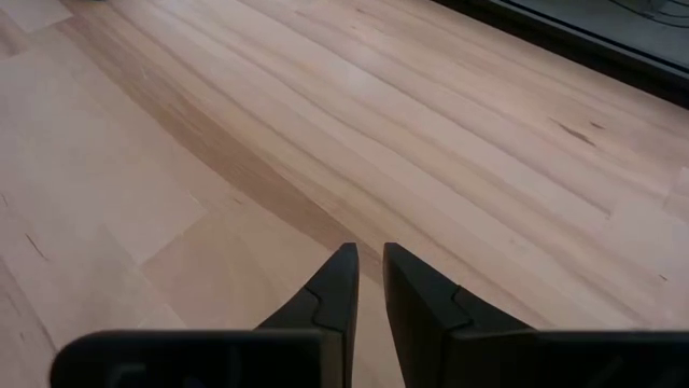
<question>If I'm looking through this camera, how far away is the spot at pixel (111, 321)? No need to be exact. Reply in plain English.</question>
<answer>Estimated at 17 centimeters.</answer>
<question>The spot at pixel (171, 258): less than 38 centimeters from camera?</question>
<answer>yes</answer>
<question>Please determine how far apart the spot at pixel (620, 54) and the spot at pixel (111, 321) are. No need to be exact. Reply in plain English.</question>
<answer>About 39 centimeters apart.</answer>
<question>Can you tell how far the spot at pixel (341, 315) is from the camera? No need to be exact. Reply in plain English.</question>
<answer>6 centimeters, roughly.</answer>
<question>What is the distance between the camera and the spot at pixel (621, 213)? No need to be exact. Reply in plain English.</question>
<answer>Roughly 21 centimeters.</answer>
